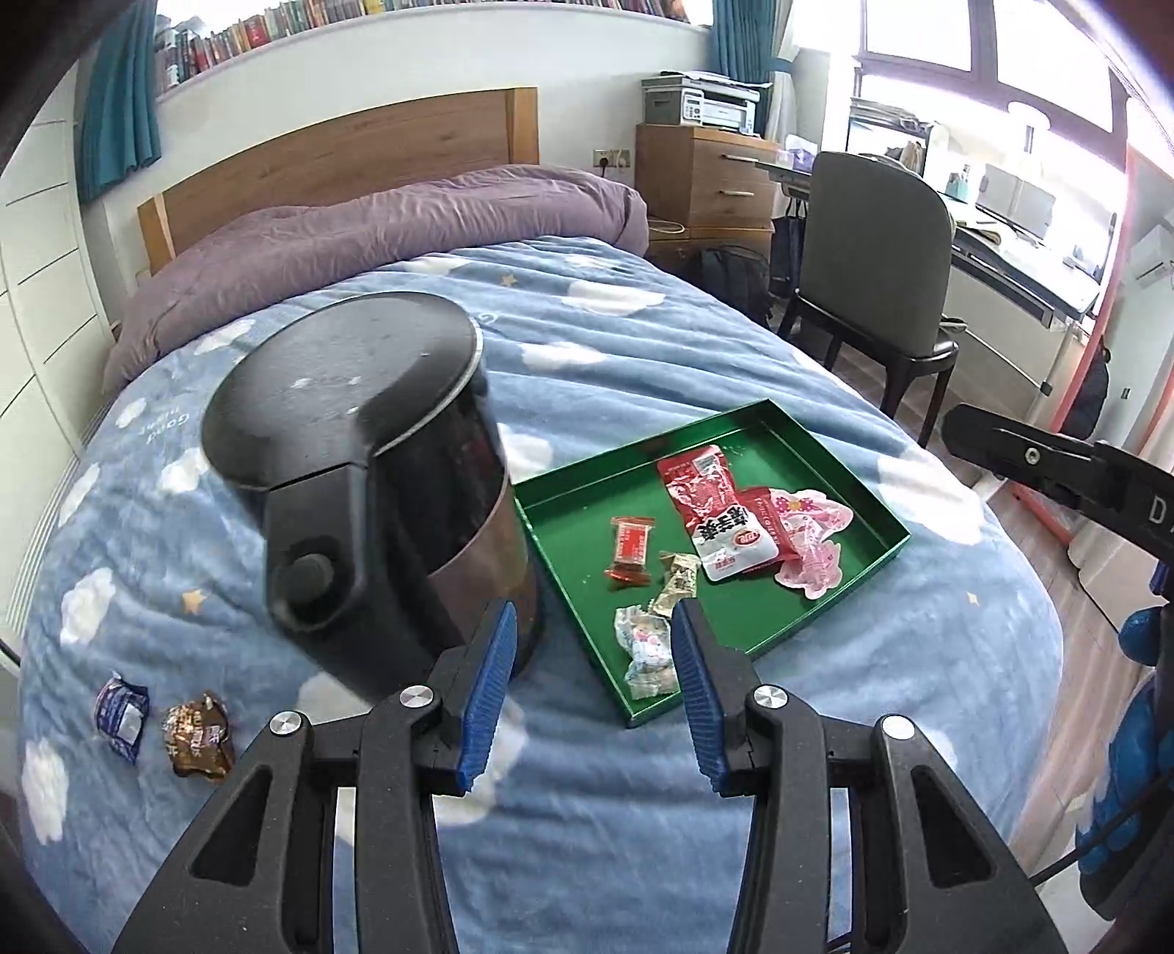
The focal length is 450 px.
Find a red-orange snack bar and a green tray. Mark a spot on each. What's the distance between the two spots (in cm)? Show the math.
Red-orange snack bar: pixel (633, 531), depth ≈ 36.5 cm
Green tray: pixel (569, 505), depth ≈ 40.7 cm
Gap across the image ≈ 5.8 cm
Depth gap = 40.7 - 36.5 = 4.2 cm
Straight-line distance = √(gap across the image² + depth gap²) = √(5.8² + 4.2²) = 7.2 cm
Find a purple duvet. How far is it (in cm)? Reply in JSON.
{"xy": [271, 256], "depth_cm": 81.7}
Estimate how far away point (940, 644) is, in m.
0.283
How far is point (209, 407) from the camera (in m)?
0.142
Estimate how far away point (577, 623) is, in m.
0.304
